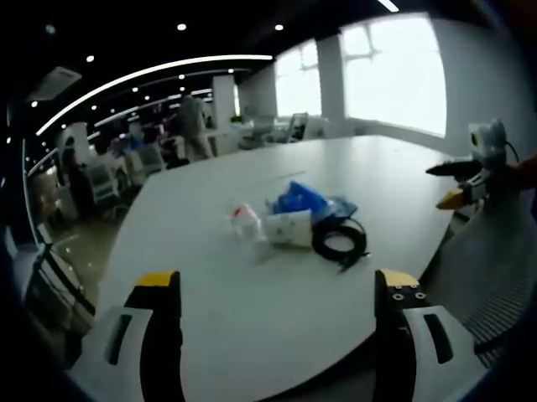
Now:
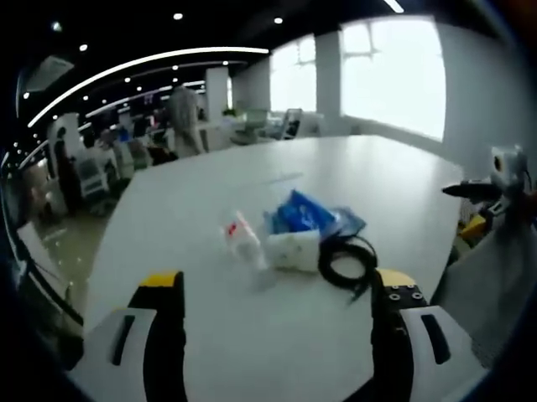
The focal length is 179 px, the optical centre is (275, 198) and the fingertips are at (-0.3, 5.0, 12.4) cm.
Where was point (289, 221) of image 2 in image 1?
[287, 207]
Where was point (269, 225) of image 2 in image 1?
[270, 211]
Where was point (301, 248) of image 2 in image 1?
[294, 223]
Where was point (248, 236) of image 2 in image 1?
[250, 217]
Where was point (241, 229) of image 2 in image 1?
[245, 213]
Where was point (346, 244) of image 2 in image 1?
[340, 226]
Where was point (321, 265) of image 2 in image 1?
[315, 242]
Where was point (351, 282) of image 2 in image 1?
[341, 256]
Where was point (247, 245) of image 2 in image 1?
[249, 225]
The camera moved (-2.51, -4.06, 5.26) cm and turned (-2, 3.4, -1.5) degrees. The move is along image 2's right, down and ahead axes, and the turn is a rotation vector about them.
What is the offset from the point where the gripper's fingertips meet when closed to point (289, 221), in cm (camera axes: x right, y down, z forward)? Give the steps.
Match in image 1: (287, 207)
Lens distortion: small
Without the rotation = (287, 207) rotated by (2, -3.4, 1.5) degrees = (276, 201)
Disparity in y = 201 - 221 = -20 px
Pixels from centre = 201 - 198 = 3 px
Depth = (focal length * move down - pixels from centre * move ahead) / disparity = (179 * (-4.06) - 3 * 5.26) / (-20) = (-726.74 - 15.78) / (-20) = -742.52 / (-20) = 37.1 cm
Right of the camera = (x - centre x) * depth / focal length = (289 - 275) * 37.1 / 179 = 2.9 cm
Down from the camera = (y - centre y) * depth / focal length = (221 - 198) * 37.1 / 179 = 4.8 cm
Offset = (right, down, depth) - fingertips = (2.9, 4.8, 37.1) - (-0.3, 5.0, 12.4) = (3.2, -0.2, 24.7) cm
Between the fingers? no
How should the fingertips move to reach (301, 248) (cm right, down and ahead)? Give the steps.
Match in image 1: (294, 223)
Lens distortion: small
Without the rotation = (294, 223) rotated by (2, -3.4, 1.5) degrees = (283, 217)
Disparity in y = 217 - 248 = -31 px
Pixels from centre = 217 - 198 = 19 px
Depth = (focal length * move down - pixels from centre * move ahead) / disparity = (179 * (-4.06) - 19 * 5.26) / (-31) = (-726.74 - 99.94) / (-31) = -826.68 / (-31) = 26.7 cm
Right of the camera ≈ 4.1 cm
Down from the camera ≈ 7.8 cm
Offset = (right, down, depth) - fingertips = (4.1, 7.8, 26.7) - (-0.3, 5.0, 12.4) = (4.4, 2.8, 14.3) cm
Between the fingers? no
